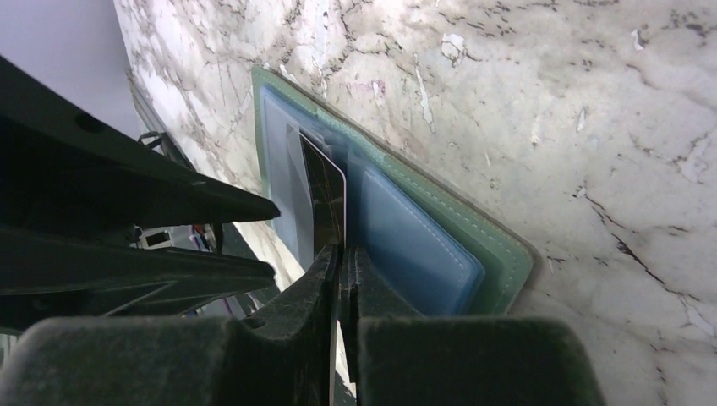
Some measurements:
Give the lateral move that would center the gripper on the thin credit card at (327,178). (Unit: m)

0.007 m left.

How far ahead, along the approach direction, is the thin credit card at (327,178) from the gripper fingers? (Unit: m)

0.024 m.

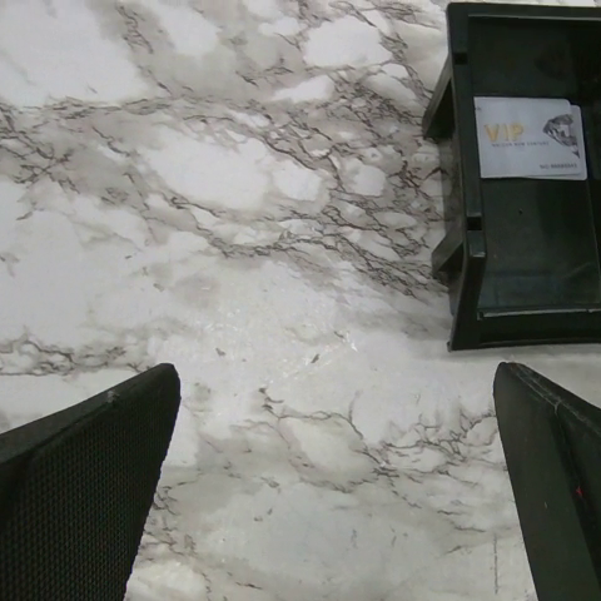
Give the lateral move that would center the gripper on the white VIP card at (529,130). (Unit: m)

0.118 m right.

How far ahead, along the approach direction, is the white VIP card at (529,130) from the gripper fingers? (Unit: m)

0.234 m.

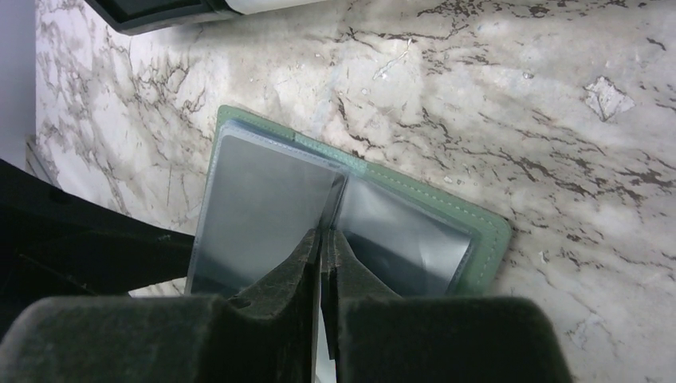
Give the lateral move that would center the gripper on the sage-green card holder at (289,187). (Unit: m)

0.016 m left.

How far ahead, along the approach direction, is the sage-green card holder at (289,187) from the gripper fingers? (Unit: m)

0.021 m.

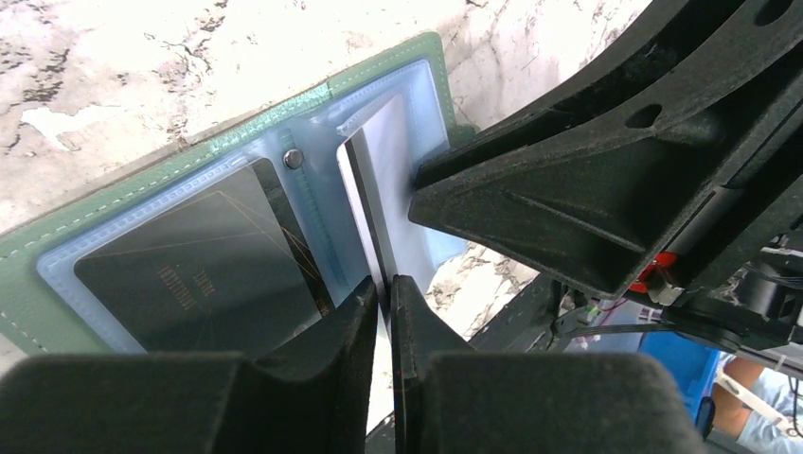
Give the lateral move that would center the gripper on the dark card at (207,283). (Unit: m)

0.049 m left.

